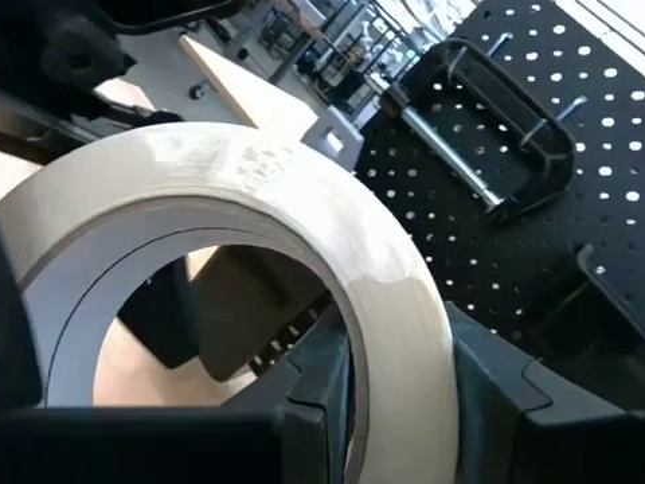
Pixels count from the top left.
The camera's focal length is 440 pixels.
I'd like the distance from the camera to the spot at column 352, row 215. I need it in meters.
The camera is 0.090 meters from the spot at column 352, row 215.
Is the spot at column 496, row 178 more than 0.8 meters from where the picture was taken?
No.
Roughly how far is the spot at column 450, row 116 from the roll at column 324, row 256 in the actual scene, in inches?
Looks like 11.7 inches.
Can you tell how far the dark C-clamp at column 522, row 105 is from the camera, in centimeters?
Maybe 31.1 centimeters.
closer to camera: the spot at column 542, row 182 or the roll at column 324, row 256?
The roll at column 324, row 256, I think.
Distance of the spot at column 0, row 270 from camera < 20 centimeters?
Yes.
